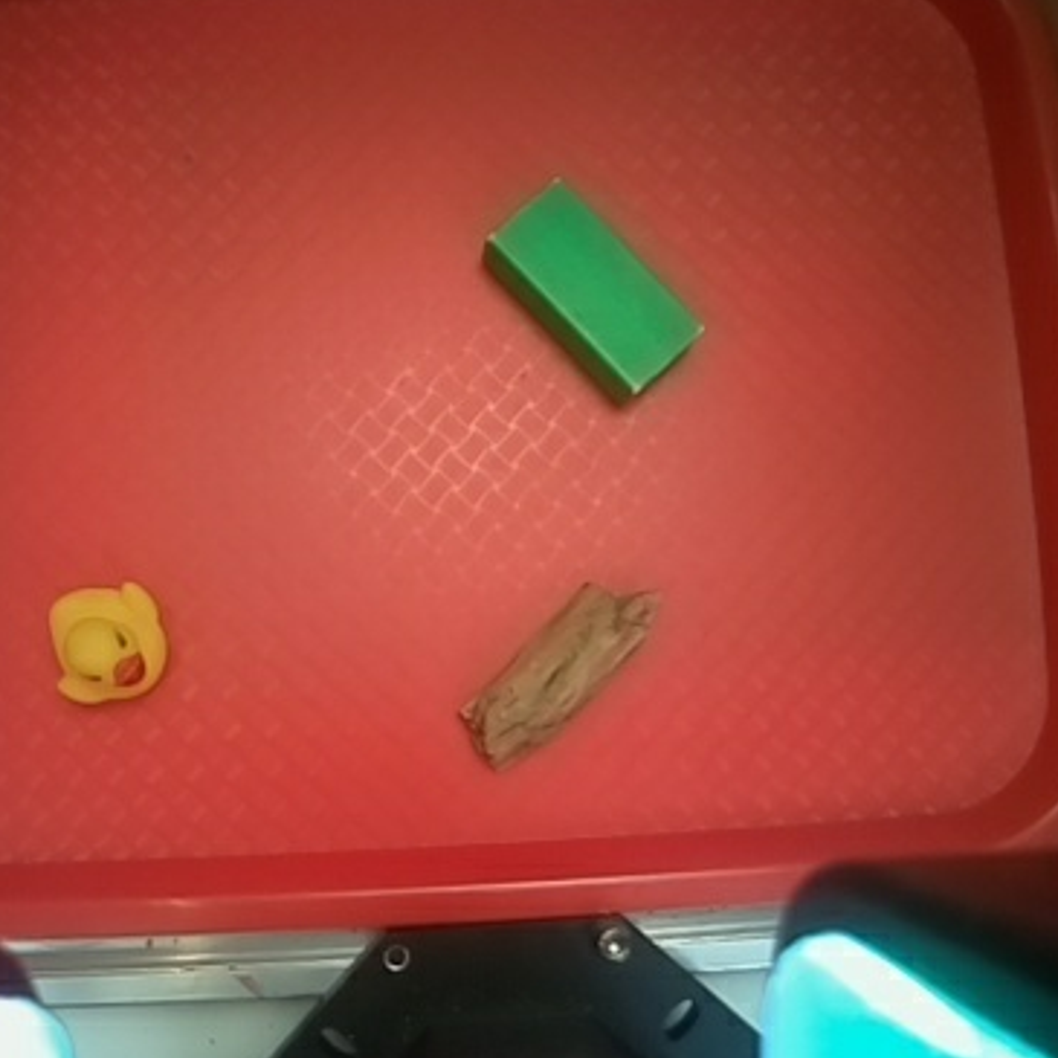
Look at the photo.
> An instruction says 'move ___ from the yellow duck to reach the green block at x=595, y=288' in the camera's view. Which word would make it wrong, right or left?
left
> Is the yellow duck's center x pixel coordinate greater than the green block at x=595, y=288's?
no
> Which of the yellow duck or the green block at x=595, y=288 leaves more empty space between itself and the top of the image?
the yellow duck
